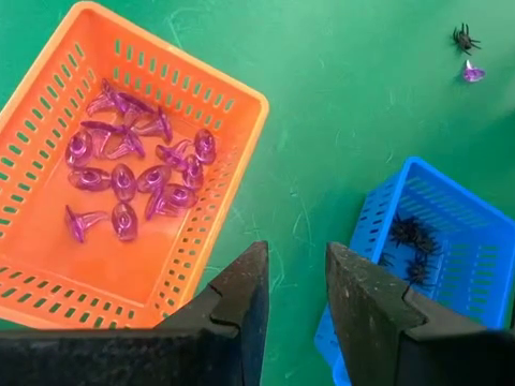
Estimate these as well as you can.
**Question:** Would pulling the orange tray located at column 8, row 267 to the left bring it closer to the centre of the photo?
[A] yes
[B] no
**Answer:** [B] no

**Question:** Which way should the gripper drift, left or right, to steer clear of the orange tray located at column 8, row 267?
[A] left
[B] right
**Answer:** [B] right

